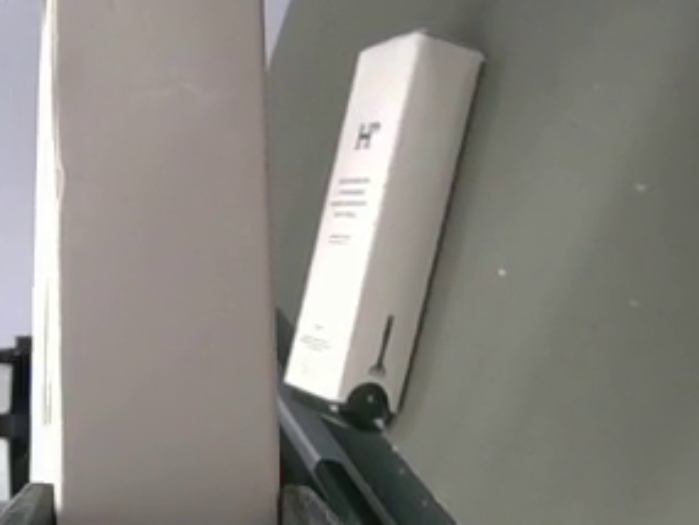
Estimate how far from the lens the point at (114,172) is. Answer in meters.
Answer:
0.136 meters.
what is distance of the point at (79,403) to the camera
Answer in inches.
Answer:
5.0 inches.
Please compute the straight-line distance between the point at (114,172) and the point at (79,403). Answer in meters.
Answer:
0.033 meters.
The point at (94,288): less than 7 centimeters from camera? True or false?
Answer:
False.
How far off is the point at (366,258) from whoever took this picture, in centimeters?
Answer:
42.7 centimeters.
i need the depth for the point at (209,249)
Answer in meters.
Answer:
0.138 meters.
